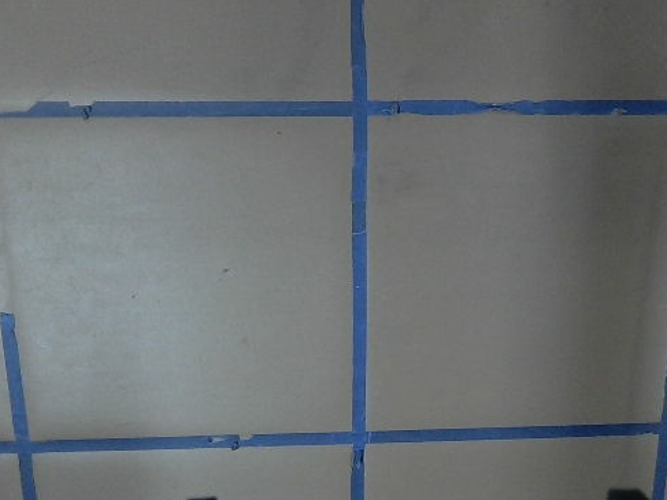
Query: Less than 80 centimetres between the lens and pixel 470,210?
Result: Yes
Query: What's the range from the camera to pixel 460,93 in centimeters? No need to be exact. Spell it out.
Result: Forty-three centimetres
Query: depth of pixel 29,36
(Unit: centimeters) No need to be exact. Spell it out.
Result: Forty-two centimetres
